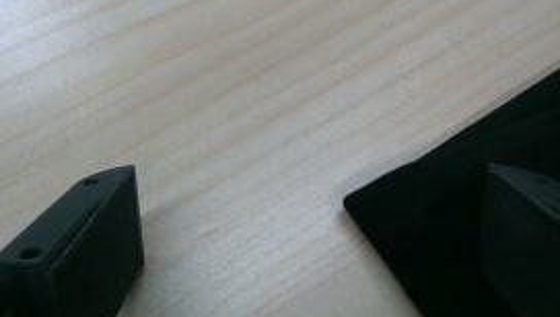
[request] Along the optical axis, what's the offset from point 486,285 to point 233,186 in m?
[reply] 0.023 meters
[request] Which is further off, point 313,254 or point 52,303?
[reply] Point 313,254
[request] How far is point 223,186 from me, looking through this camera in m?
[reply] 0.115 meters
